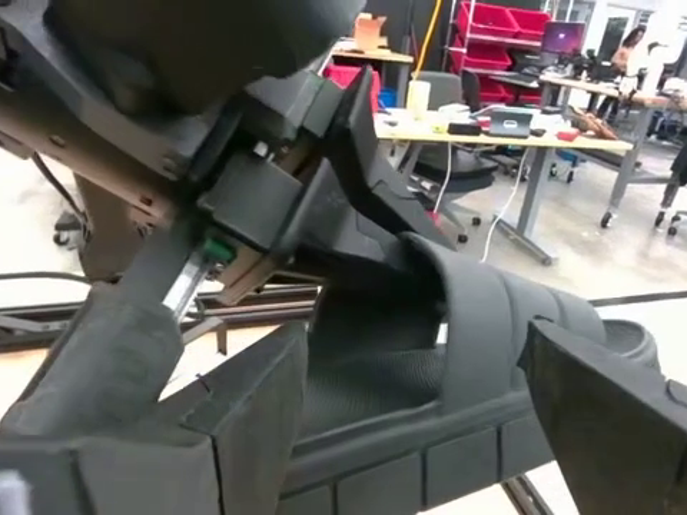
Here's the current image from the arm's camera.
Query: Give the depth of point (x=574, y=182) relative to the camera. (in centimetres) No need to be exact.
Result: about 455 cm
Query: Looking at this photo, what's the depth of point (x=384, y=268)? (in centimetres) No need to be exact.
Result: about 15 cm
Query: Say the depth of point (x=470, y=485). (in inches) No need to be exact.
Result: about 5 in
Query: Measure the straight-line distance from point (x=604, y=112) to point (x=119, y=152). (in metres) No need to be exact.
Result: about 4.08 m
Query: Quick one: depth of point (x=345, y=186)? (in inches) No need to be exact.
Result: about 6 in
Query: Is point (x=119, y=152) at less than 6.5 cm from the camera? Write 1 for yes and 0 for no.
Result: 0
